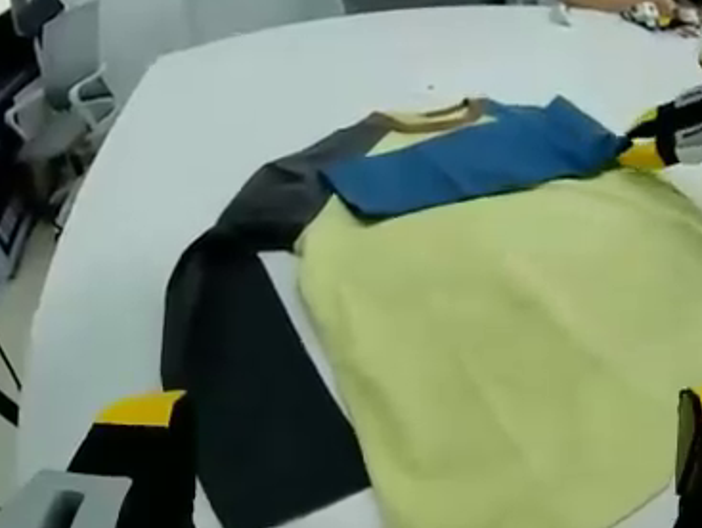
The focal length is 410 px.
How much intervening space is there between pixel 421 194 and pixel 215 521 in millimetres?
282

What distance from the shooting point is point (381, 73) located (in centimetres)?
56.3

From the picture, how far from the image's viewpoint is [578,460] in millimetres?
166

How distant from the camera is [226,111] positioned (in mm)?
520

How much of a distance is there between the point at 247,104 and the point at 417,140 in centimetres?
27.0

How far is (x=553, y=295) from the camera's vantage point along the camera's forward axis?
24.2 centimetres

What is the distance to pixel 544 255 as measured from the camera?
26.8 centimetres

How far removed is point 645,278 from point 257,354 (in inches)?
10.66

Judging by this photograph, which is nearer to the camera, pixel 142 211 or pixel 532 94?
pixel 142 211

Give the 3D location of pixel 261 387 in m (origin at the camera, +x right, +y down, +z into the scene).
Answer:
(-0.054, 0.072, 0.226)

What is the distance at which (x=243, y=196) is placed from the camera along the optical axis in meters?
0.352

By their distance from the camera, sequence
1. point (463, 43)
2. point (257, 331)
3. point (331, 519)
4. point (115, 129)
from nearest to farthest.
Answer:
point (331, 519)
point (257, 331)
point (115, 129)
point (463, 43)

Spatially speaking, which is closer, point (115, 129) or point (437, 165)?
point (437, 165)

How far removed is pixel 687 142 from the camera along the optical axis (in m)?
0.247

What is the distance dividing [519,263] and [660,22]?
122.3 cm

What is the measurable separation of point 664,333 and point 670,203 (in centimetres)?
15.9

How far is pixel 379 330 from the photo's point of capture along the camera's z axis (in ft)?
0.800

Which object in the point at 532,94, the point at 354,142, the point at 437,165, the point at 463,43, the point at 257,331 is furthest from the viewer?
the point at 463,43

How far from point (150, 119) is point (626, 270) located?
637 millimetres

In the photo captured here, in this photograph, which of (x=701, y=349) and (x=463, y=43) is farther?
(x=463, y=43)

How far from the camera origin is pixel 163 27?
200.2 cm

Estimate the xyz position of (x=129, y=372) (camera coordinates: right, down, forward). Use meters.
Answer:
(-0.155, 0.076, 0.243)

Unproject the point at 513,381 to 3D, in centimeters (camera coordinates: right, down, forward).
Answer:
(8.7, 6.8, 20.6)
